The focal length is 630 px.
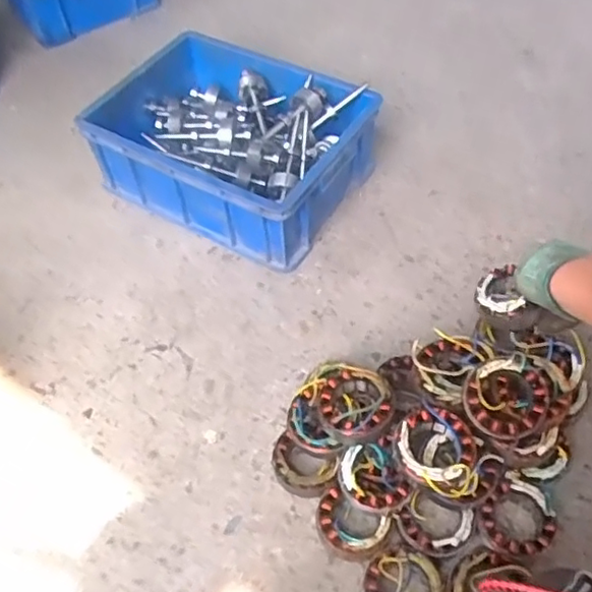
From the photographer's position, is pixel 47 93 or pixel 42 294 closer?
pixel 42 294

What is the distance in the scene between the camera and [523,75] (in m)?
1.255

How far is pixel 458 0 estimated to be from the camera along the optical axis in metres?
1.428

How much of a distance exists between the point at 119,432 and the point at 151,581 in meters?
0.189

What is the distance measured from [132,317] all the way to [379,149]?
523mm

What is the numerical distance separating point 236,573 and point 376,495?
0.598 ft

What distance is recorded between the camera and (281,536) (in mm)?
742

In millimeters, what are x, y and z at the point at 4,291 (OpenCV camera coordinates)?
(-450, -7, 977)

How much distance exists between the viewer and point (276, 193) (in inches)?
36.36

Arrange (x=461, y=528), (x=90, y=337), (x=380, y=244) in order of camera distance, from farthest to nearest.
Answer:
(x=380, y=244) > (x=90, y=337) > (x=461, y=528)

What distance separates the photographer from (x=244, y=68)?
1126 mm

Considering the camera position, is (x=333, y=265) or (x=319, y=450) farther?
(x=333, y=265)

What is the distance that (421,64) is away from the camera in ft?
4.147

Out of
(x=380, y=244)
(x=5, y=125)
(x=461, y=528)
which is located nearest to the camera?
(x=461, y=528)

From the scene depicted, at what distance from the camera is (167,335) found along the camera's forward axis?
916 millimetres

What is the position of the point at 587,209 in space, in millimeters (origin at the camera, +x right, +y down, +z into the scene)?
(490, -146, 1066)

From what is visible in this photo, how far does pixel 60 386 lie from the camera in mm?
871

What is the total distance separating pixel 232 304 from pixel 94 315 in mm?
205

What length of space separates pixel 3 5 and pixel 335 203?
0.978 metres

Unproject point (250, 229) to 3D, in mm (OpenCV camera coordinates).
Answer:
(-67, -99, 944)

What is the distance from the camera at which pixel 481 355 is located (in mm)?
765

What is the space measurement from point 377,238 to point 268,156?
22.6cm
